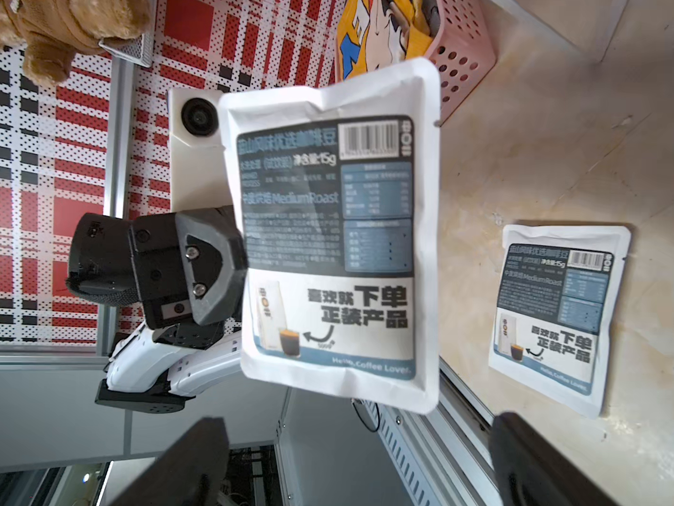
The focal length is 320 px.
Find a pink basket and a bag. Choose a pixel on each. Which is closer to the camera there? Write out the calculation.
Pink basket: at (460, 51), depth ≈ 32.9 cm
Bag: at (333, 153), depth ≈ 11.9 cm
Comparison: 11.9 < 32.9
Closer: bag
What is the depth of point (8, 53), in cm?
49.7
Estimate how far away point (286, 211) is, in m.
0.133
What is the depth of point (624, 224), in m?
0.219
